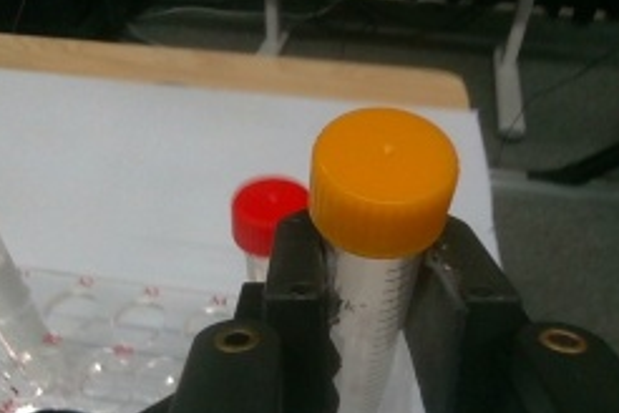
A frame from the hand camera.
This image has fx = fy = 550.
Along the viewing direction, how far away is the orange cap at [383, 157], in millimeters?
66mm.
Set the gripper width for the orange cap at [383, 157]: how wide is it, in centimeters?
1.7cm.
